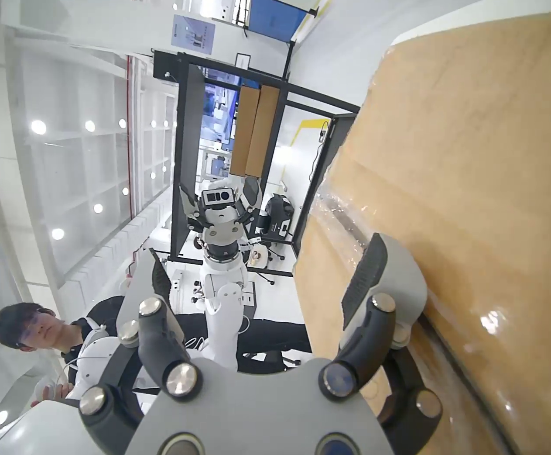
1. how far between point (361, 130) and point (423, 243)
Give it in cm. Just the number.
10.3
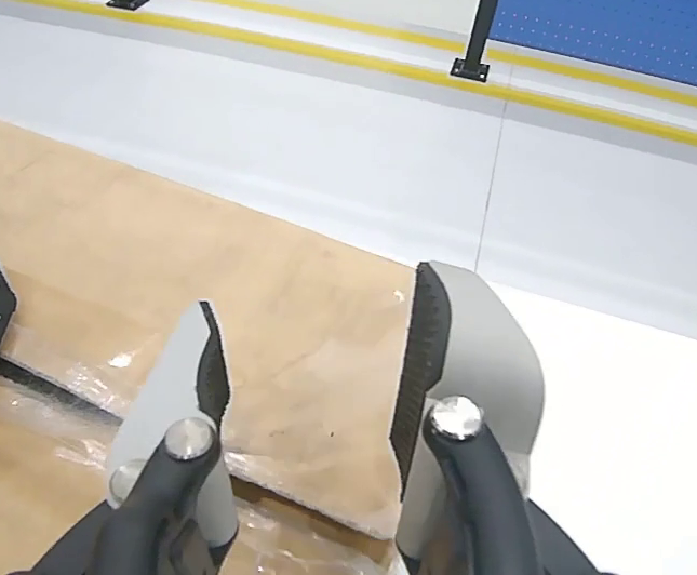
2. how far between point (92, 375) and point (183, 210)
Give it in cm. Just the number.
9.4
